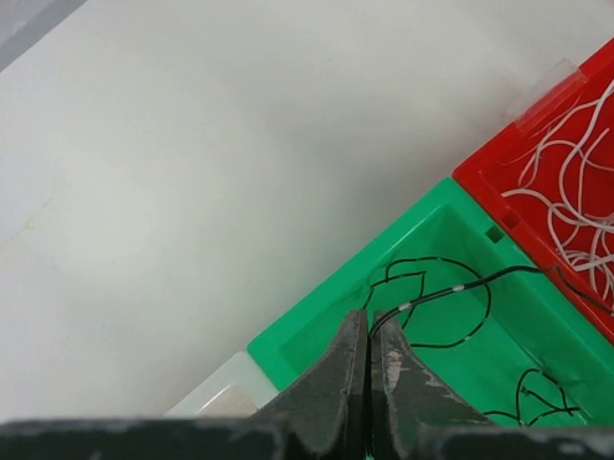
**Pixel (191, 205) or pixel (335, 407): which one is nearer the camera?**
Pixel (335, 407)

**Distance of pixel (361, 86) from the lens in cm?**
34.3 centimetres

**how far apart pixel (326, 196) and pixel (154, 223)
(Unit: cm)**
10.3 centimetres

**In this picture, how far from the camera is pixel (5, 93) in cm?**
36.5 centimetres

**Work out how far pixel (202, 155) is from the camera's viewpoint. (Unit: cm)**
34.1 centimetres

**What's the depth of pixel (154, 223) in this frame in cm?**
33.2 centimetres

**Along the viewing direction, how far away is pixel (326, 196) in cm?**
32.6 centimetres

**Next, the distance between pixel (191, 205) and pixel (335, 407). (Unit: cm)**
26.5 centimetres

